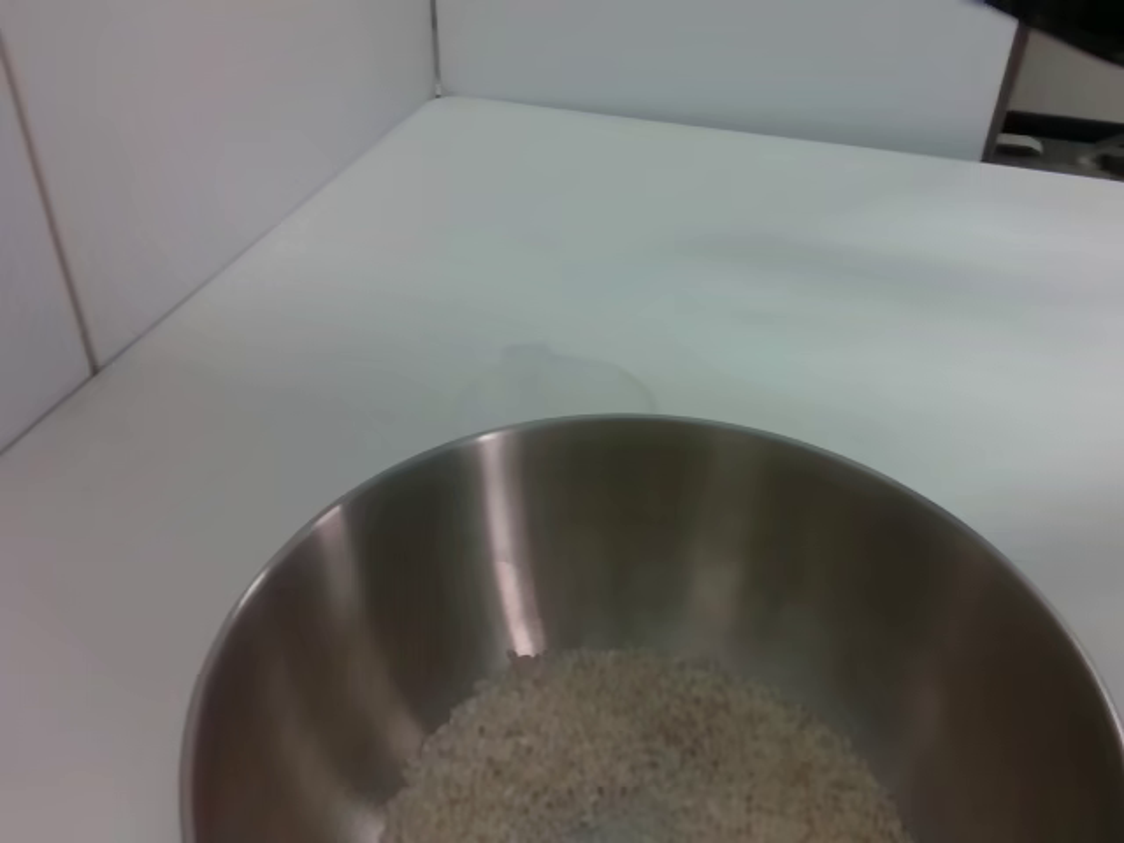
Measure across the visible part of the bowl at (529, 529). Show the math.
Real size ≈ 21.7 cm
Edges: (222, 629), (1063, 629)
Apparent size = 1063 - 222 = 841 px
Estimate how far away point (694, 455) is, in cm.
35.2
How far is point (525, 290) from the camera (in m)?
0.584
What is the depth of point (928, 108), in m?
0.717
